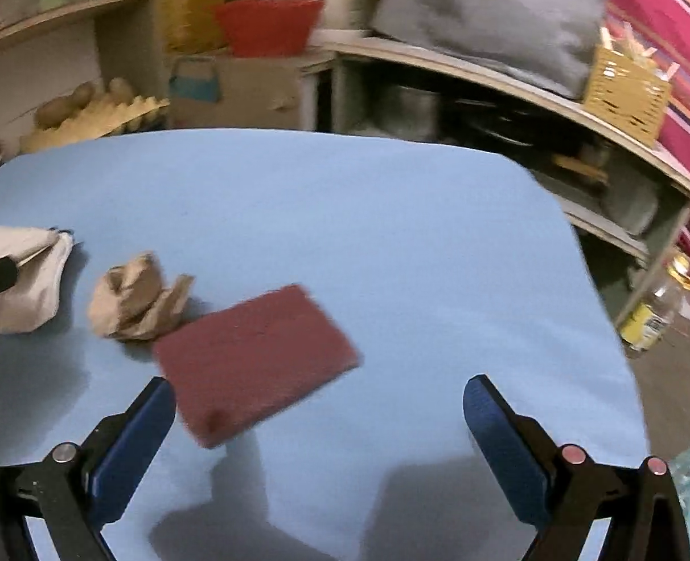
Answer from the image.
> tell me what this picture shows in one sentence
a two-fingered gripper is held over a blue table with a flat dark red rectangular item, a crumpled bit of brown paper and some pale fabric, with cluttered shelves behind.
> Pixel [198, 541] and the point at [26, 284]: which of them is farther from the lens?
the point at [26, 284]
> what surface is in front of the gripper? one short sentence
it's a table with a plain light blue top.
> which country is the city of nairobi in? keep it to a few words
kenya
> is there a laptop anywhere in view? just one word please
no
